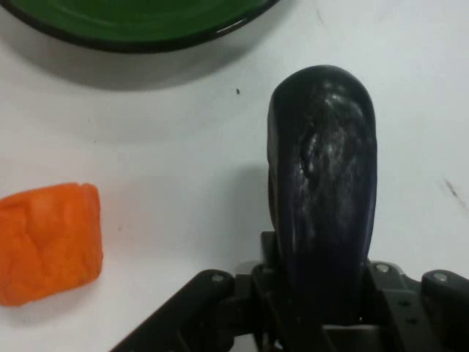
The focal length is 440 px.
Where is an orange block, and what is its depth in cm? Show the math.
Pixel: (47, 243)
Edges: (51, 185), (51, 294)
Size in the image = 294 - 185 = 109 px
Real size ~ 4.9 cm
Distance = focal length * real size / size in the image = 440 * 4.9 / 109 = 19.8 cm
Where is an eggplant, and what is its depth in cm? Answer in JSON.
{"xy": [322, 191], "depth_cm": 13.1}
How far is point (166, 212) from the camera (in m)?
0.233
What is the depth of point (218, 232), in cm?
23.1
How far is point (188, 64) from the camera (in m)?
0.239
